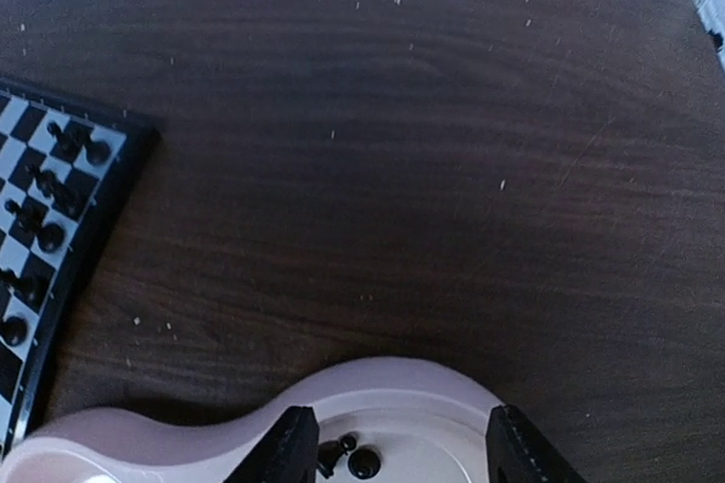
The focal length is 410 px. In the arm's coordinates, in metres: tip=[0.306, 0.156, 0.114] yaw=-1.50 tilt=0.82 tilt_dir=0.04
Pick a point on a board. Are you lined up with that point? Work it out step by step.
Board: at (101, 184)
Where the gripper would land if it went straight down: (397, 411)
Offset right in the picture ≈ -0.181 m
Offset up in the picture ≈ 0.113 m
Picture right, in the arm's axes = (cos(yaw), sin(yaw)) = (cos(-1.50), sin(-1.50)) = (0.071, -0.997)
Picture up, in the arm's axes = (-sin(yaw), cos(yaw)) = (0.997, 0.071)
Move = offset right × picture right + offset up × picture up = -0.181 × (0.071, -0.997) + 0.113 × (0.997, 0.071) = (0.100, 0.188) m
Goal = tip + move = (0.306, 0.156) + (0.100, 0.188) = (0.406, 0.344) m
Length of the move = √(0.100² + 0.188²) = 0.213 m
Lined up (within 0.02 m)? 0.213 ≥ 0.02, so no
